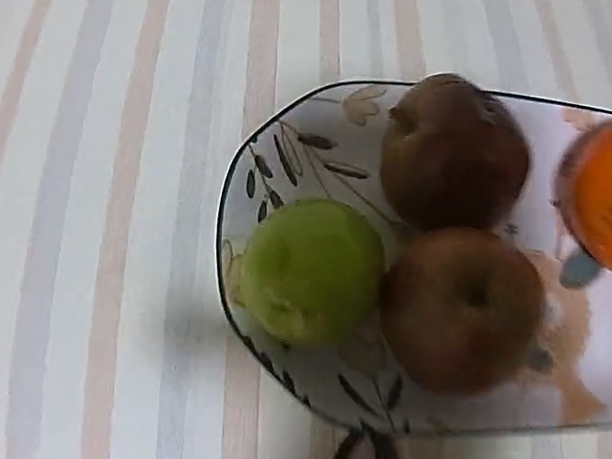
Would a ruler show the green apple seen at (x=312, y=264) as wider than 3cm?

yes

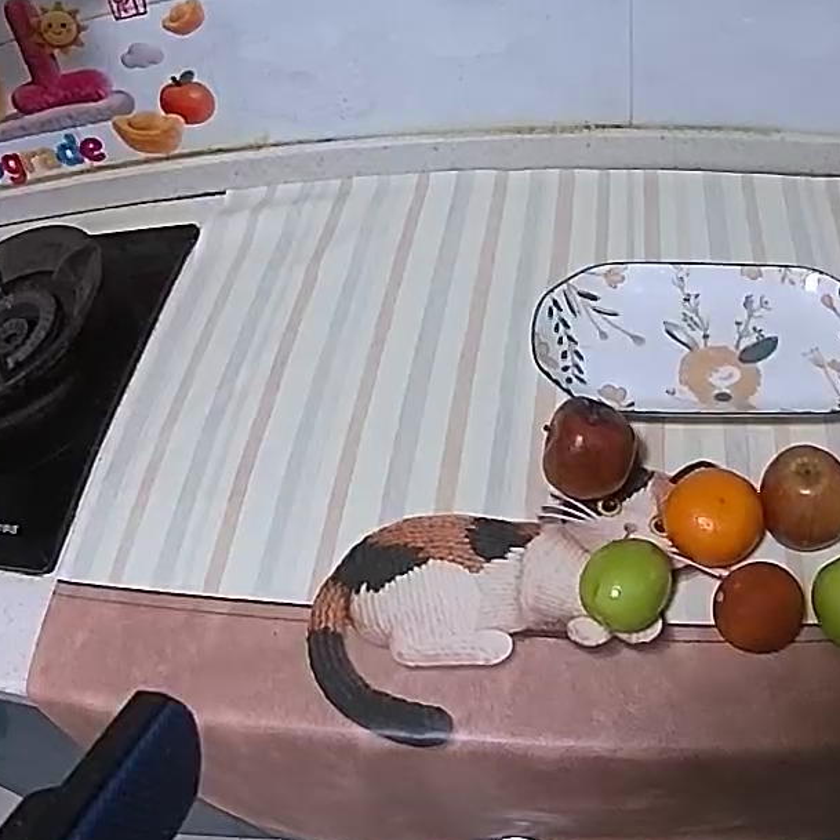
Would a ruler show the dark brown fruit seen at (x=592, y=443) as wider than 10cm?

no

